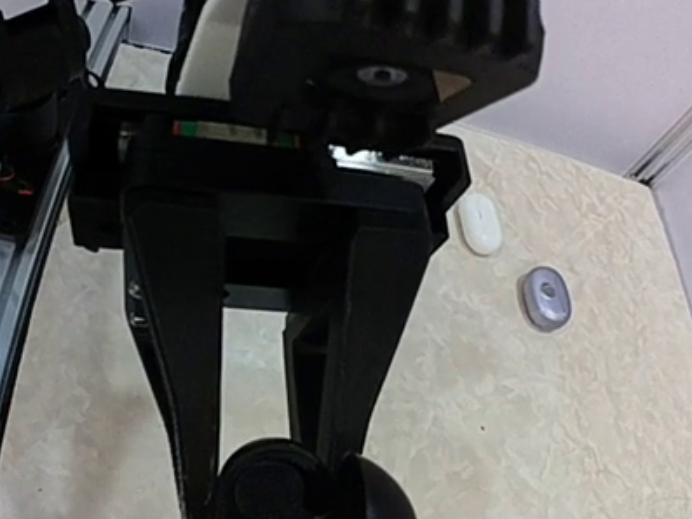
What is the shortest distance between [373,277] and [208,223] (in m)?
0.038

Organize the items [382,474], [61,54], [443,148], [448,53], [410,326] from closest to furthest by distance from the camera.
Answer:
[448,53], [382,474], [443,148], [61,54], [410,326]

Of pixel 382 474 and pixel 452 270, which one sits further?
pixel 452 270

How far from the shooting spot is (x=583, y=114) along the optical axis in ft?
2.376

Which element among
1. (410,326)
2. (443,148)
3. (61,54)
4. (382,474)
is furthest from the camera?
(410,326)

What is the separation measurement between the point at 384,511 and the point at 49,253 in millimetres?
391

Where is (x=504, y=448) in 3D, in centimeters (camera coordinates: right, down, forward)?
(13.3, 15.6, 46.8)

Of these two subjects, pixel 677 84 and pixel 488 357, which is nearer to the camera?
pixel 488 357

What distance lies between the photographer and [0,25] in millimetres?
310

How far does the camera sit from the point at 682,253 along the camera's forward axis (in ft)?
2.356

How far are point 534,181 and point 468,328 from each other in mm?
235

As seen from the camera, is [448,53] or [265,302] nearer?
[448,53]

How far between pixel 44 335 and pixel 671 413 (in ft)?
1.968

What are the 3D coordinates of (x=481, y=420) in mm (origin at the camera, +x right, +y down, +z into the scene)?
(114, 133, 475)

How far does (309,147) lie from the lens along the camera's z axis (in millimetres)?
138

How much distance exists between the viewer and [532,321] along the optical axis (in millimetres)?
550

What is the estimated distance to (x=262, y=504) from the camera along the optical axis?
10.4 centimetres

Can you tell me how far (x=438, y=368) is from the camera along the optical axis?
0.486m

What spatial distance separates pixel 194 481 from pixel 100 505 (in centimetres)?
27.9

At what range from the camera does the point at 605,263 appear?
637 mm

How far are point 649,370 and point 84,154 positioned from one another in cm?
61.3

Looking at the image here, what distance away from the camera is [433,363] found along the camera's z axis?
487mm

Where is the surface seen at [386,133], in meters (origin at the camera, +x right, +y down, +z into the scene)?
(0.007, -0.021, 0.097)
